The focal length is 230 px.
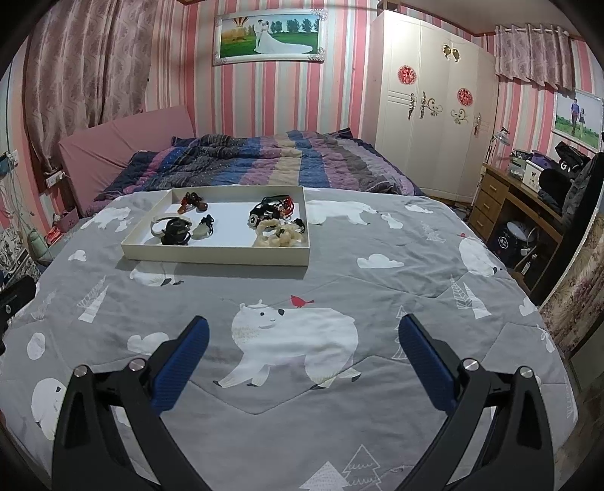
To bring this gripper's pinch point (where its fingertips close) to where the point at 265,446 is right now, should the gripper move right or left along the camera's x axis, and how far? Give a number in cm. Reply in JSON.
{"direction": "left", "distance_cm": 3.4}

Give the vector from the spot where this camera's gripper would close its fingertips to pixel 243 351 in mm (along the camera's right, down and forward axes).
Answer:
(-66, 76, 102)

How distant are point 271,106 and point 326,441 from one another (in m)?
3.01

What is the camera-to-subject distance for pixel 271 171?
4.368 ft

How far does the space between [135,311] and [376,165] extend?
1653 mm

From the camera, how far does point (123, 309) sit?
0.818ft

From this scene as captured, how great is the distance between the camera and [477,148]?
6.647 ft

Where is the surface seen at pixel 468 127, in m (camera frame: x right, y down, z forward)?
(1.923, -1.392, 1.911)

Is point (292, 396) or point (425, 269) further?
point (425, 269)

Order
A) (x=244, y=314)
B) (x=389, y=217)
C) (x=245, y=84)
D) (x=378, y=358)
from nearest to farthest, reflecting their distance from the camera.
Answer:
1. (x=378, y=358)
2. (x=244, y=314)
3. (x=389, y=217)
4. (x=245, y=84)

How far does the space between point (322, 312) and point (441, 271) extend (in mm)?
230

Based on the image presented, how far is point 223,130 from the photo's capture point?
2.60m

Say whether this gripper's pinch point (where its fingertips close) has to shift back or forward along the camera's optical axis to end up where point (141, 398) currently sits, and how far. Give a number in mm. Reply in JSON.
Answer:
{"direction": "back", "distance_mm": 81}

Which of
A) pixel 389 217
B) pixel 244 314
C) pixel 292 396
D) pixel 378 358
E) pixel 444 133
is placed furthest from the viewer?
pixel 444 133

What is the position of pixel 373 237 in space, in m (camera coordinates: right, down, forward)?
(0.135, -0.020, 0.425)

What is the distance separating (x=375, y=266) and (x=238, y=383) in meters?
0.26

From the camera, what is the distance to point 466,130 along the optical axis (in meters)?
1.94

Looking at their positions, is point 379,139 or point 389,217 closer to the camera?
point 389,217

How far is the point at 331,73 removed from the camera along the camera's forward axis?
2186mm

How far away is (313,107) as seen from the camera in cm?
246.6

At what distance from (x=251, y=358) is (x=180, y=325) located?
0.332 ft

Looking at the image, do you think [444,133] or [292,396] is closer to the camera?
[292,396]

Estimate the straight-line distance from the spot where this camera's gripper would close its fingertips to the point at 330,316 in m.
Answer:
0.16

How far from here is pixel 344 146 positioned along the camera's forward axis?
2.03 metres

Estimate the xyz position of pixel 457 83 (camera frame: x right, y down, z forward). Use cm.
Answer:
(170.1, -180.6, 162.7)

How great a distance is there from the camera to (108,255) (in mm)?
333

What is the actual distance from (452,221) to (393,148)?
2.03 meters
